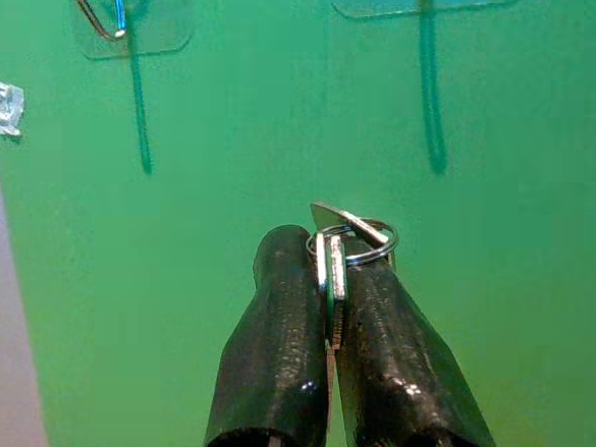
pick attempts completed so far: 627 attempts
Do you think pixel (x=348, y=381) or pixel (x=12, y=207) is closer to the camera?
pixel (x=348, y=381)

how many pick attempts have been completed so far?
627 attempts have been completed so far.

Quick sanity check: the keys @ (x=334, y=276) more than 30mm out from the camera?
yes

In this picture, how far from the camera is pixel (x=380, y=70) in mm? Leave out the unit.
152

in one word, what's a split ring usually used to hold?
keys

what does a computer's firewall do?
filters network traffic

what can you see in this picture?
black gripper fingers, metal ring with flat metal pieces, clear plates, green surface

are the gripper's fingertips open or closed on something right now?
they're closed, pinching a flat piece of metal.

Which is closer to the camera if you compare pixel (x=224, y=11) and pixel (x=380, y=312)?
pixel (x=380, y=312)

